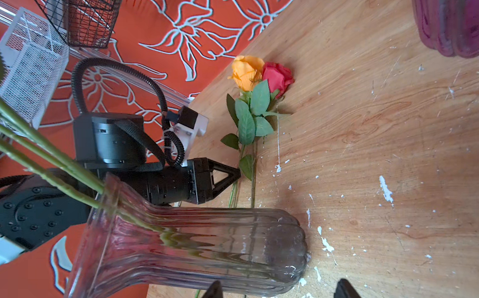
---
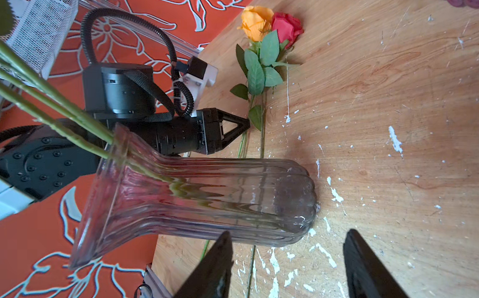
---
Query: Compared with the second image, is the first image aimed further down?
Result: no
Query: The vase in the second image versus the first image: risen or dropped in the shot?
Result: risen
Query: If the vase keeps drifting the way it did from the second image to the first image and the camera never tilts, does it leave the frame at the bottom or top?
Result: bottom
